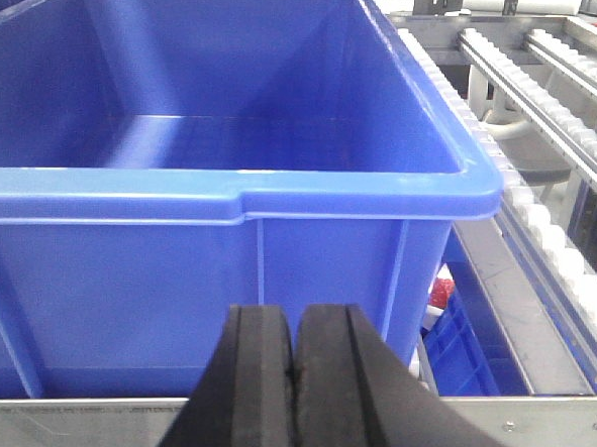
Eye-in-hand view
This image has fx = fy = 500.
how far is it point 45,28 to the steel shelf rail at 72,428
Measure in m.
About 0.367 m apart.
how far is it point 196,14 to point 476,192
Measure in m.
About 0.475 m apart.
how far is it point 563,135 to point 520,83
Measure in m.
About 0.157 m apart.
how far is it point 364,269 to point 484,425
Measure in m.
About 0.126 m apart.
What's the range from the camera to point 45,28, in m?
About 0.474 m.
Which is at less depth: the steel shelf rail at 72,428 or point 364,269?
Point 364,269 is the nearer one.
